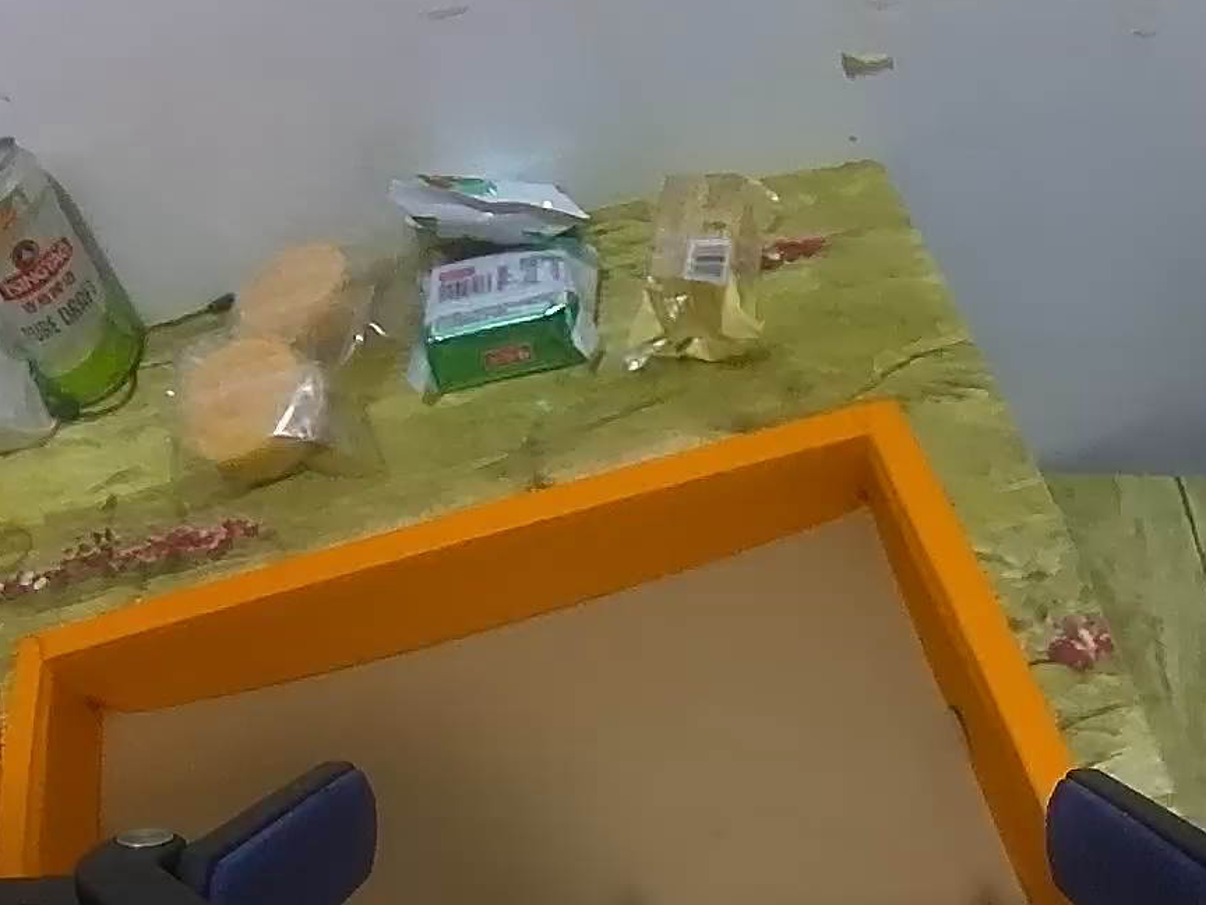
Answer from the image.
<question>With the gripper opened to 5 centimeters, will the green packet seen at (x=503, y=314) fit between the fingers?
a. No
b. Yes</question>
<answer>a</answer>
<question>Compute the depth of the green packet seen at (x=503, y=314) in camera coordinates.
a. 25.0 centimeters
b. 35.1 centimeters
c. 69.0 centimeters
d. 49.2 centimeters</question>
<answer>d</answer>
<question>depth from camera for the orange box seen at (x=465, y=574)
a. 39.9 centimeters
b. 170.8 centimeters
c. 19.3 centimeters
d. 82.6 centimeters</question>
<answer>a</answer>
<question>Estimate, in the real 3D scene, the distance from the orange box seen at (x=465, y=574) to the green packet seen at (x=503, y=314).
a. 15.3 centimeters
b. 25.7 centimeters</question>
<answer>a</answer>
